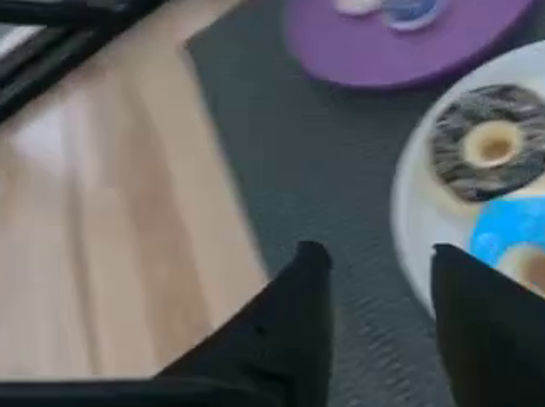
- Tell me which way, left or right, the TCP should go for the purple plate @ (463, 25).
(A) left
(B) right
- B
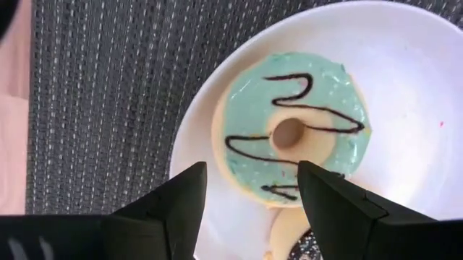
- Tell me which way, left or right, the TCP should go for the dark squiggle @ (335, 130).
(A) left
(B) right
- B
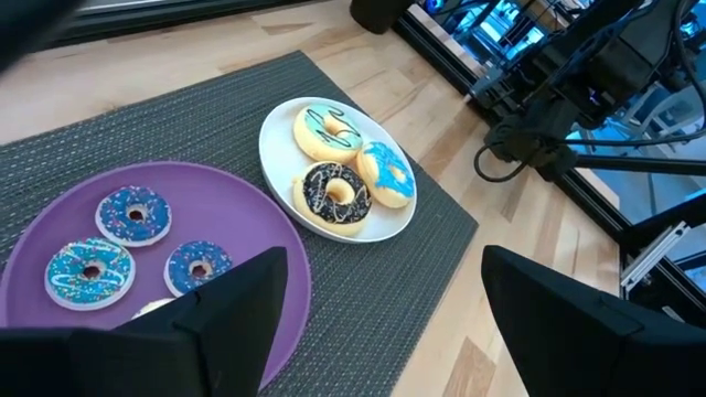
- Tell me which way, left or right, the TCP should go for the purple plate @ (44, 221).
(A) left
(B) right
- A
